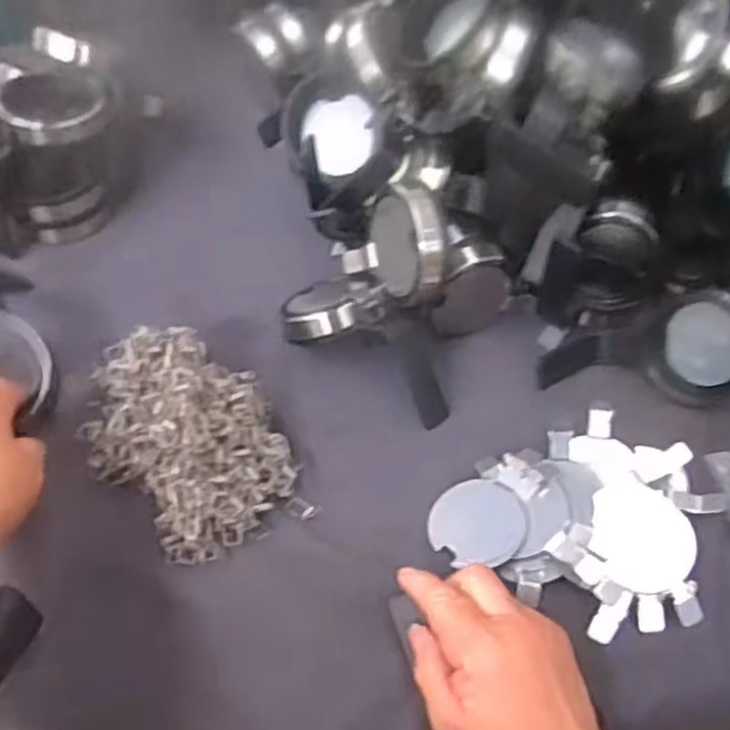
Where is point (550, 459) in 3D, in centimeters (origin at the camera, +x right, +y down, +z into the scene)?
(11.6, 6.2, 48.0)

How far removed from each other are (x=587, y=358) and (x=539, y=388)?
41 millimetres

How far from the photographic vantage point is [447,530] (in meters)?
0.45

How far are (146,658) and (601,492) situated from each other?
0.886ft

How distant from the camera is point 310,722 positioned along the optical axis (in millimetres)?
382

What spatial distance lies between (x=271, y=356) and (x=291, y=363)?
0.01 m

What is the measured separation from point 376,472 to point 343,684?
0.455 ft

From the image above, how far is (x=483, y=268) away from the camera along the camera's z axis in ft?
1.72

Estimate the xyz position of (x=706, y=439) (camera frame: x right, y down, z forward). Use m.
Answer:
(0.216, 0.050, 0.480)

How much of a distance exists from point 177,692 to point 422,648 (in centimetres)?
12.8

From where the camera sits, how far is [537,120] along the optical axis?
48.3 cm

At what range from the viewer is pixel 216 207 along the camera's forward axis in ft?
2.16

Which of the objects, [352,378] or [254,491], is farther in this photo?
[352,378]

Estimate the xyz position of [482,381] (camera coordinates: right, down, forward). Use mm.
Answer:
(79, 16, 522)

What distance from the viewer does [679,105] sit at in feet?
1.74

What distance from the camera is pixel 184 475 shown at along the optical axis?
1.472 feet

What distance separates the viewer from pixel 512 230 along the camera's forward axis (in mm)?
519

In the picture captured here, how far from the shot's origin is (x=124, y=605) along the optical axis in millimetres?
423

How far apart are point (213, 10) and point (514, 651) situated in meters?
0.61
